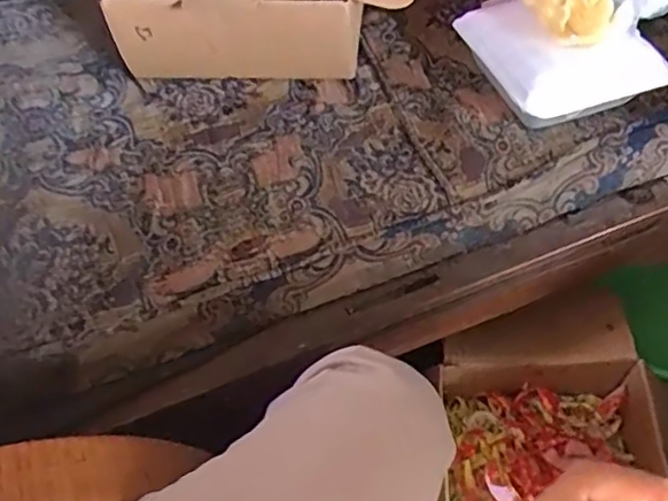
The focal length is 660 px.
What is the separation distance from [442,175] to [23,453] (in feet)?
1.392

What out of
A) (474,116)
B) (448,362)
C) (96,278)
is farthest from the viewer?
(448,362)

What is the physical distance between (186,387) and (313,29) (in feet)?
1.249

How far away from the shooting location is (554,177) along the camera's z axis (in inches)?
25.73

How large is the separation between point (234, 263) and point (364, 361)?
0.184 metres

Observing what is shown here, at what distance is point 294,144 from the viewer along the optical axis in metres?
0.699

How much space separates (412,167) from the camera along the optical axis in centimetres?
67.7

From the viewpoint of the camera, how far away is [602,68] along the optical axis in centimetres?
62.9

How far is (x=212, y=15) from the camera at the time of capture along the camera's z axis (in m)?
0.700

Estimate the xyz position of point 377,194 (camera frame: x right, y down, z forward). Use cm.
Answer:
(4.5, -5.6, 65.7)

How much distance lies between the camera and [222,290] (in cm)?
62.3

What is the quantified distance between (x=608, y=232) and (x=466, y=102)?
20.7 cm

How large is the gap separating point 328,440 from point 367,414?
31 mm

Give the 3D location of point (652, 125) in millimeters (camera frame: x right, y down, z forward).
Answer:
(338, -133, 668)

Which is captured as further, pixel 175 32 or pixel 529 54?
pixel 175 32

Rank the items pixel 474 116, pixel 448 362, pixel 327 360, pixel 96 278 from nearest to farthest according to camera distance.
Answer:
pixel 327 360
pixel 96 278
pixel 474 116
pixel 448 362

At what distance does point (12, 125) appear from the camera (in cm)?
74.0

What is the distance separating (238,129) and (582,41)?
1.196 feet

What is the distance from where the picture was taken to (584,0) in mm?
633

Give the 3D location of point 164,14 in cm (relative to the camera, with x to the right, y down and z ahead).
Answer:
(-17.1, -24.5, 70.1)

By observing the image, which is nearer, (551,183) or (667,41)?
(551,183)

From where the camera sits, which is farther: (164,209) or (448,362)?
(448,362)

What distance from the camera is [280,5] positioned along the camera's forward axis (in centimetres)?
68.3
